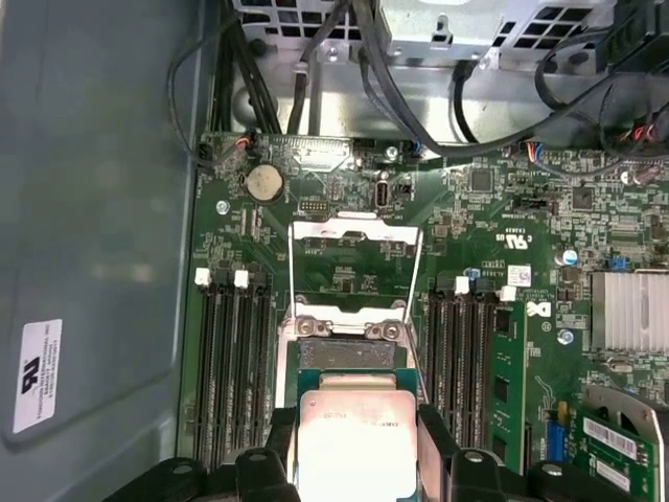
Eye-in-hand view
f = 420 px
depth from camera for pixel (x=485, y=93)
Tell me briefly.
Pixel (x=485, y=93) sits about 25.4 cm away.
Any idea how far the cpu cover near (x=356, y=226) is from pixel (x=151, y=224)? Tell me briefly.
Somewhere around 9.4 cm.
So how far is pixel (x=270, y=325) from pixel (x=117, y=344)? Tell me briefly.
It's about 8.2 cm.
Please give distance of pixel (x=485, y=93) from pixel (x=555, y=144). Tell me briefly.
Around 5.2 cm, point to point.
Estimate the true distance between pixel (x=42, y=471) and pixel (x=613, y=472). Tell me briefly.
Estimated: 21.6 cm.
